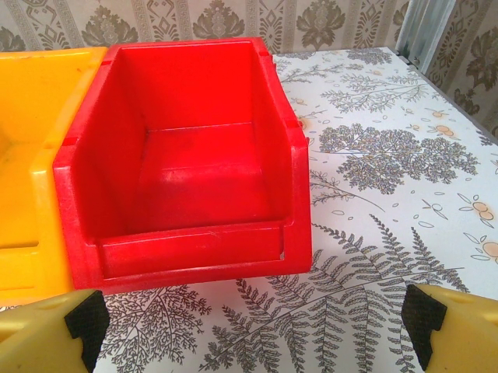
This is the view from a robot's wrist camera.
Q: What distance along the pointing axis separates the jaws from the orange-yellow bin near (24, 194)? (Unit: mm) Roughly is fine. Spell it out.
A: One hundred thirty-seven millimetres
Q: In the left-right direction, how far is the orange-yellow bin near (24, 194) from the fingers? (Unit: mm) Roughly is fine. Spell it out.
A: One hundred seventy-four millimetres to the left
